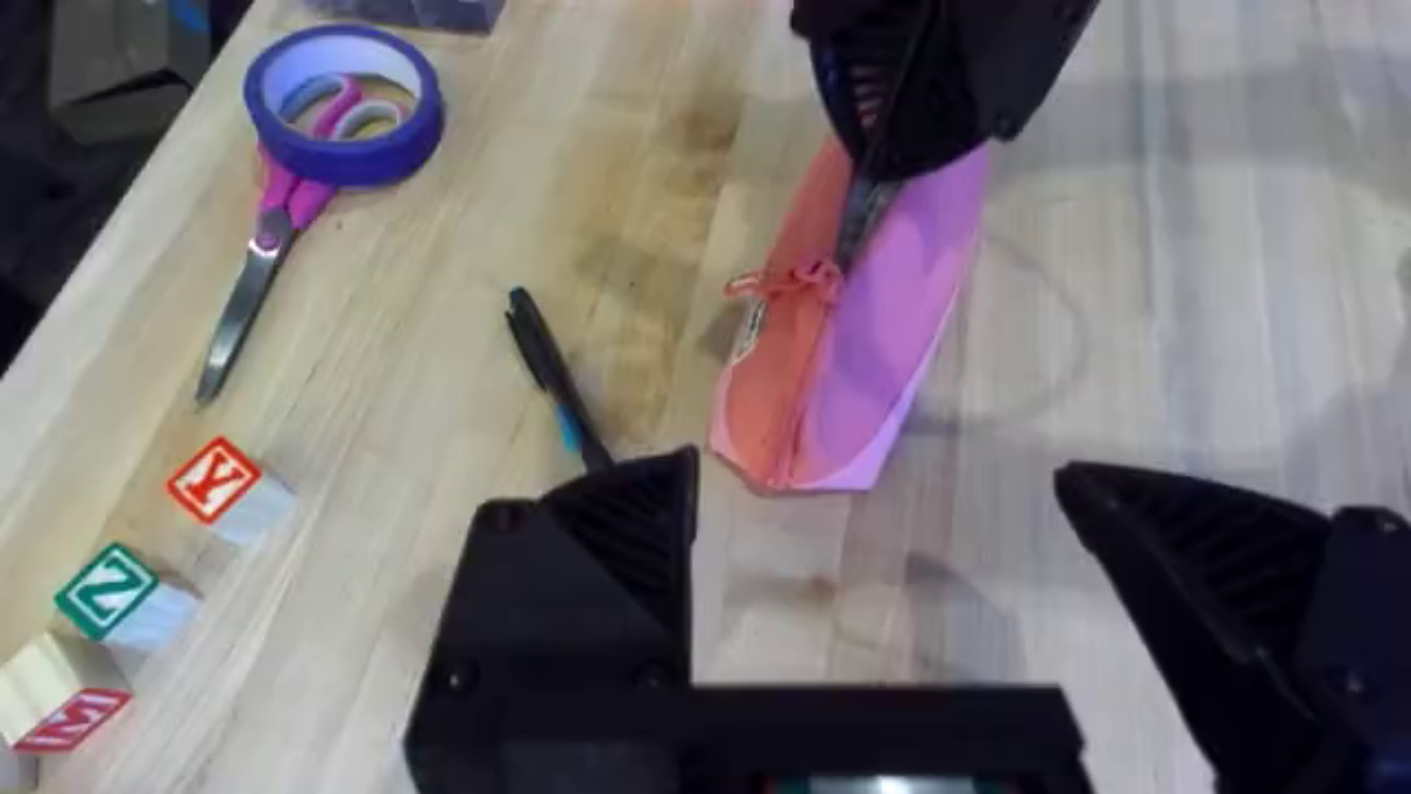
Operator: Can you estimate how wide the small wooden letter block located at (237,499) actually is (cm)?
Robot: 4.0 cm.
